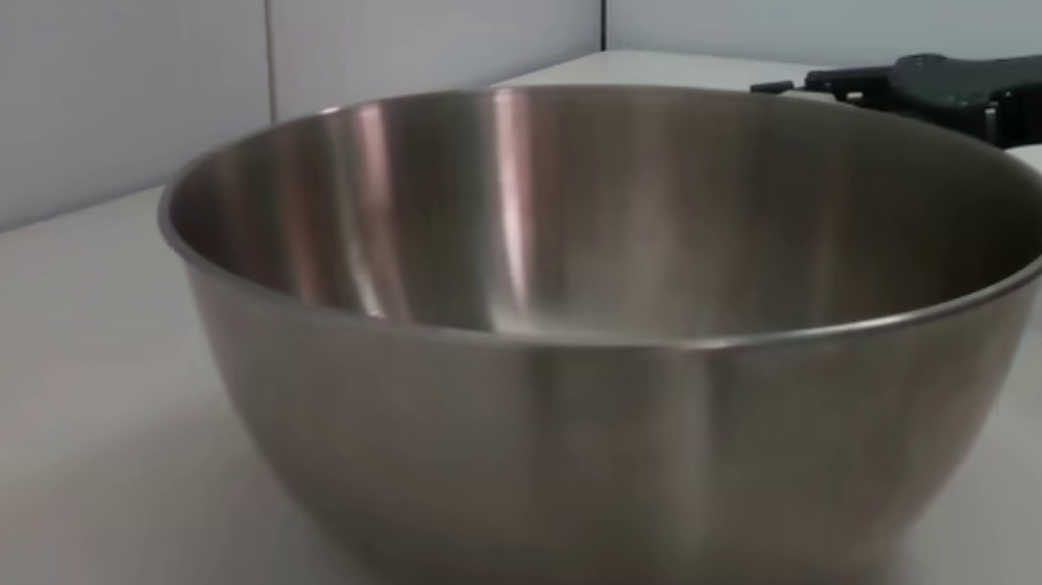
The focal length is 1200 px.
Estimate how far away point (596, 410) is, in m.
0.21
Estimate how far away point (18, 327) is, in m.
0.46
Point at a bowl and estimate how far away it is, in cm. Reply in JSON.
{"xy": [613, 321], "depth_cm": 40.3}
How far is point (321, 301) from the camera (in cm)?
37.0
